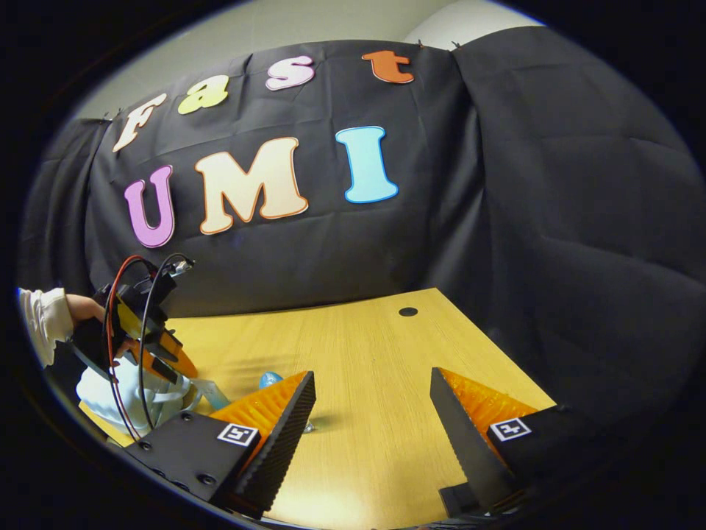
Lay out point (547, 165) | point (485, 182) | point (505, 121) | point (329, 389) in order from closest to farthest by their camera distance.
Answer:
point (329, 389), point (547, 165), point (505, 121), point (485, 182)

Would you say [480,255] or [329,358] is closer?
[329,358]

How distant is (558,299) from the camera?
0.518m

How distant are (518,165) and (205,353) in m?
1.186

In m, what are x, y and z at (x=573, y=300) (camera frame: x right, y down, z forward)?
(0.644, 0.113, 0.459)

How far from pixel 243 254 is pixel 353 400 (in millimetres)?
614

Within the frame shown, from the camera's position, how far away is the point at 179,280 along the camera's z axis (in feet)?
2.444

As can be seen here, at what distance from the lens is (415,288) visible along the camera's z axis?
831 mm

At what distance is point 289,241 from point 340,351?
421 millimetres

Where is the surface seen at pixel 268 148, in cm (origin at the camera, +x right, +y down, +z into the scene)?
(-29.7, -45.0, 68.2)

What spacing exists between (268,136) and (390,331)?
32.07 inches

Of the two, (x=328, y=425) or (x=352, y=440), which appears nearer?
(x=352, y=440)

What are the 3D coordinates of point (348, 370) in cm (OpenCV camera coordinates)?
(-1.4, 25.6, 46.3)

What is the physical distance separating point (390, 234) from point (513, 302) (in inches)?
21.31

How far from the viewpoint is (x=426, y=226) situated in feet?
2.539

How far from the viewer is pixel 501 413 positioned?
75 mm

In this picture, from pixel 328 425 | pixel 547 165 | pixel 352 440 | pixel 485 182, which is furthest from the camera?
pixel 485 182

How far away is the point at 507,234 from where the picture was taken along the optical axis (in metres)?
0.708

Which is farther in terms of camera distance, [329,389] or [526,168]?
[526,168]

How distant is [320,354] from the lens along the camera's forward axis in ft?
1.750

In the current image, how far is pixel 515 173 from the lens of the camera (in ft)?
1.972

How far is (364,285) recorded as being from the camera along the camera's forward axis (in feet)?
2.628

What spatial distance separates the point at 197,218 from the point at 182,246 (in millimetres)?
134
